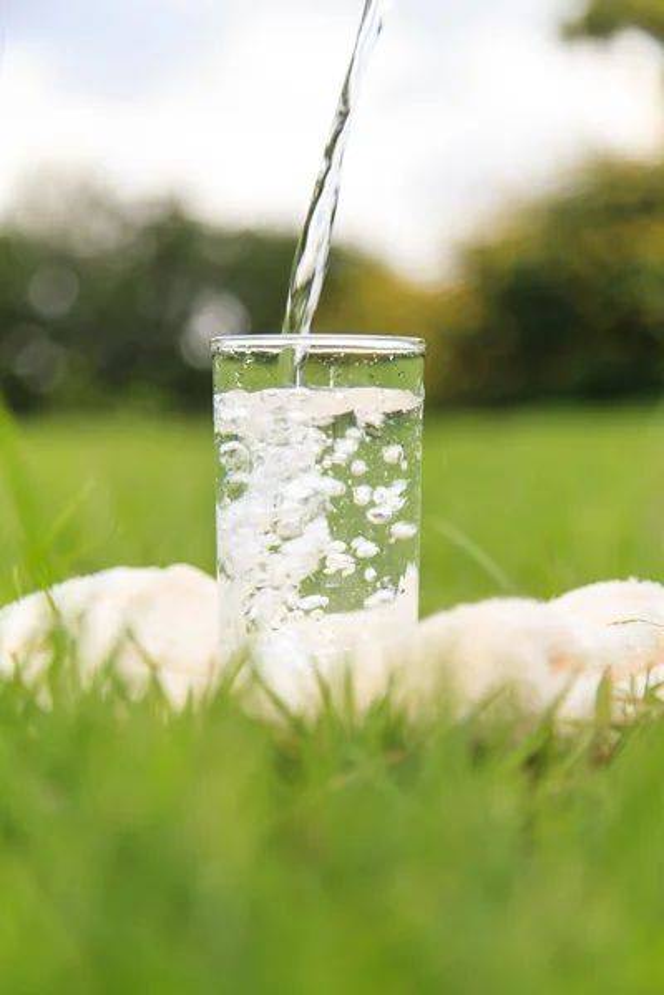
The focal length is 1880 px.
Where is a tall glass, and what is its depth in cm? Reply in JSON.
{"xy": [316, 491], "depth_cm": 59.6}
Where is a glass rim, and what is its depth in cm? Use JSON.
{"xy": [321, 344], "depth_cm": 59.4}
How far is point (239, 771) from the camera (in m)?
0.449
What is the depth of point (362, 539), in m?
0.597
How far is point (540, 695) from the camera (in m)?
0.545
